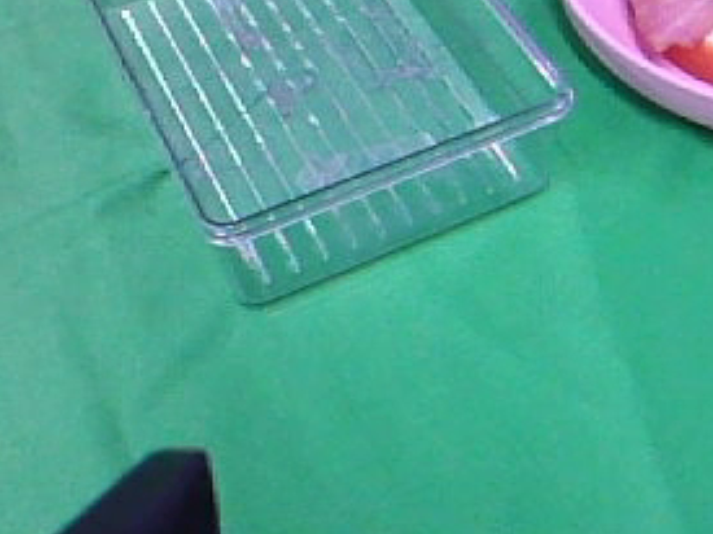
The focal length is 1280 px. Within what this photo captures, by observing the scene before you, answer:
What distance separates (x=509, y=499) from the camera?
1.296ft

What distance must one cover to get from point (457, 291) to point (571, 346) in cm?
4.5

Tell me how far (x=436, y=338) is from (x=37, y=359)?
0.432ft

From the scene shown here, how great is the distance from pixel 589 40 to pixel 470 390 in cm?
15.5

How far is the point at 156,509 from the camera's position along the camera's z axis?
0.346 ft

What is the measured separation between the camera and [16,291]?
1.513 feet

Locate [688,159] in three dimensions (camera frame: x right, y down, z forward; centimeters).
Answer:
(12.5, -4.0, 47.2)

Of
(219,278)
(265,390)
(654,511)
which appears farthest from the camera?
(219,278)

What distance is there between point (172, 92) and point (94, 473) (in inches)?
6.55

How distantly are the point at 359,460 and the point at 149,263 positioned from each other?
111mm

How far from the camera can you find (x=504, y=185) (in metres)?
0.46

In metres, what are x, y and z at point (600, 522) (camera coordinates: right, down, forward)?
(0.074, 0.078, 0.388)

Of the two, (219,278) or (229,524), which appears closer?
(229,524)

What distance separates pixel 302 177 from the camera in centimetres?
48.0

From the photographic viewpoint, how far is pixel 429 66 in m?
0.51

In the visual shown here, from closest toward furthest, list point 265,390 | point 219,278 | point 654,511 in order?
1. point 654,511
2. point 265,390
3. point 219,278

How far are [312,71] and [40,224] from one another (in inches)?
4.70

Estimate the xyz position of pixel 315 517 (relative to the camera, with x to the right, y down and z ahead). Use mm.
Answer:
(-12, 76, 398)

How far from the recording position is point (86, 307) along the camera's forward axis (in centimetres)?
45.4

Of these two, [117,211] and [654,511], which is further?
[117,211]

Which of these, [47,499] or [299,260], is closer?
[47,499]

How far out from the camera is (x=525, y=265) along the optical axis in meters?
0.45

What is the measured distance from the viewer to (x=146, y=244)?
18.44 inches
